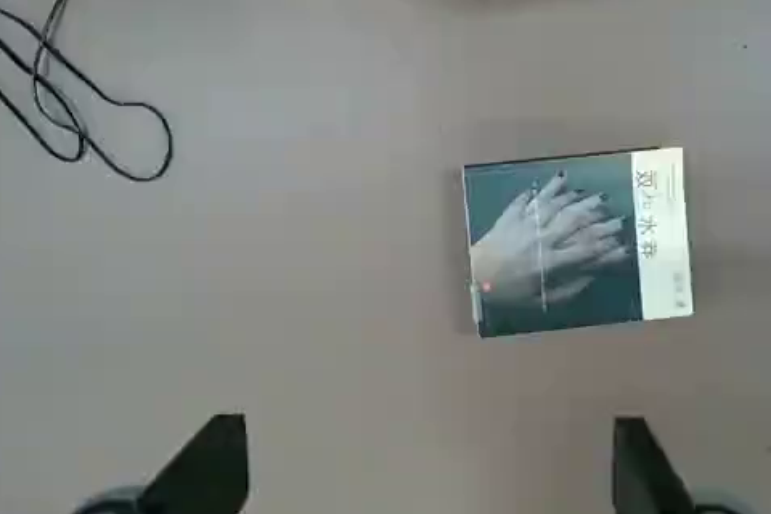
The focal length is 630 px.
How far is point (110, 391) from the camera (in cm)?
64.4
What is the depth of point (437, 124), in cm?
60.4
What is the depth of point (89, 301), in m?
0.632
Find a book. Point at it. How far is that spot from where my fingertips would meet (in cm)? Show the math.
Where the fingertips would meet: pixel (434, 426), depth ≈ 15.6 cm
Book: pixel (577, 238), depth ≈ 59.3 cm
Forward = object depth - fingertip depth = 59.3 - 15.6 = 43.7 cm
Right of the fingertips ≈ 11.3 cm
Down from the fingertips ≈ -3.7 cm
Straight-line distance = sqrt(forward^2 + right^2 + down^2) = sqrt(43.7^2 + 11.3^2 + (-3.7)^2) = 45.3 cm
